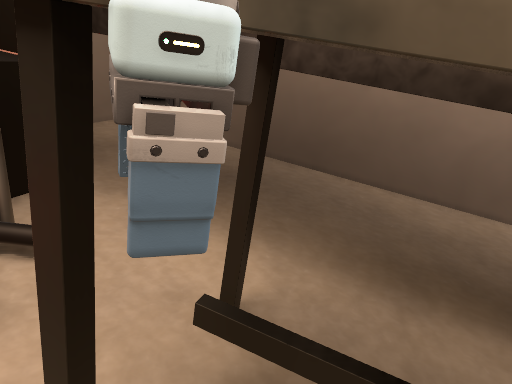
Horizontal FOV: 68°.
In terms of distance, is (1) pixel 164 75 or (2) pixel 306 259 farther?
(2) pixel 306 259

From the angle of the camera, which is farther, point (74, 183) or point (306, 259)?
point (306, 259)

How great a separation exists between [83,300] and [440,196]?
7.394 feet

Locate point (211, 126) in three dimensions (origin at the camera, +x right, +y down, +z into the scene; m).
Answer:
(-0.019, -0.028, 0.165)

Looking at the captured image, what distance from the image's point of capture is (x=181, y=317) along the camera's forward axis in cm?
109.9

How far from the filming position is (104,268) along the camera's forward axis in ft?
4.11

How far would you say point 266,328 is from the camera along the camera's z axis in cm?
76.8

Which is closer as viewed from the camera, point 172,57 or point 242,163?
point 172,57

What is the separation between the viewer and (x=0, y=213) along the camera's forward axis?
50.03 inches

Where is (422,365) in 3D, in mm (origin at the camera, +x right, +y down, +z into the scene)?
(468, 488, 1070)

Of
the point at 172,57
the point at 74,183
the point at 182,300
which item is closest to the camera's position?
the point at 172,57

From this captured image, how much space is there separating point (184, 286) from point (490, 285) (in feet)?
3.99

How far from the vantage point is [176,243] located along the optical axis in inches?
7.24

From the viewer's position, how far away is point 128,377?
891mm

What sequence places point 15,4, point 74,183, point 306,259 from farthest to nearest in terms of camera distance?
point 306,259, point 74,183, point 15,4

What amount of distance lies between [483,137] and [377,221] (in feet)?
2.66

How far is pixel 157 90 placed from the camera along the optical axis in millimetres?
163

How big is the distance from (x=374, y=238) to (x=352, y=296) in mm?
514

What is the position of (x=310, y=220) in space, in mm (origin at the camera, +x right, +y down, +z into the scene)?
(263, 138, 1838)

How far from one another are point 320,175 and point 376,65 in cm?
153.4

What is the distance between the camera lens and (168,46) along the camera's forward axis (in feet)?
0.51

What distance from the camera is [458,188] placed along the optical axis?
2.25 m
